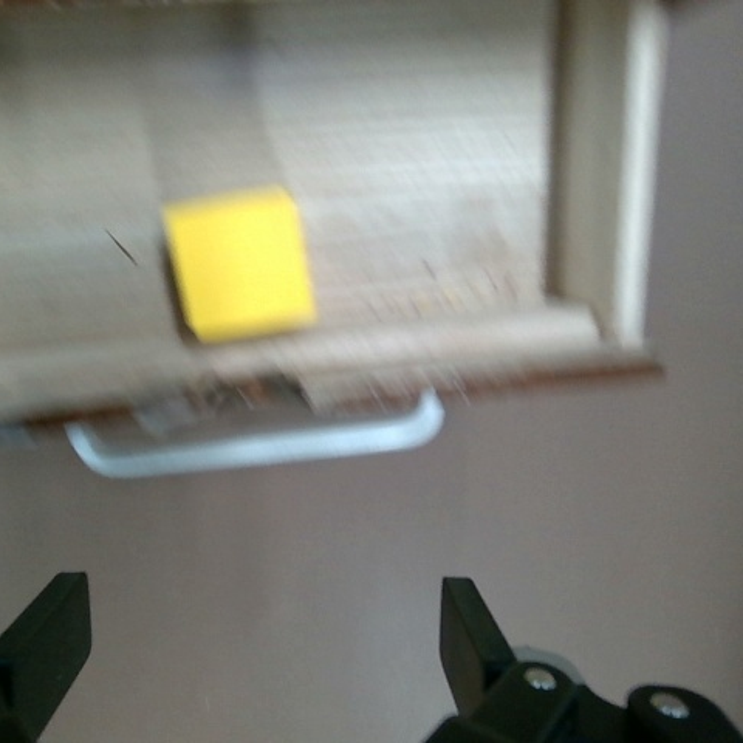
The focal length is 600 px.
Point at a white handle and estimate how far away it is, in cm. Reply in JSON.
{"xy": [404, 432], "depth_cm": 27.8}
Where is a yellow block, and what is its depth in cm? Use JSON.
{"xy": [236, 243], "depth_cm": 23.9}
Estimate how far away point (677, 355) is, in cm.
43.3
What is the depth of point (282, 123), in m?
0.262
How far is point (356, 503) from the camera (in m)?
0.444
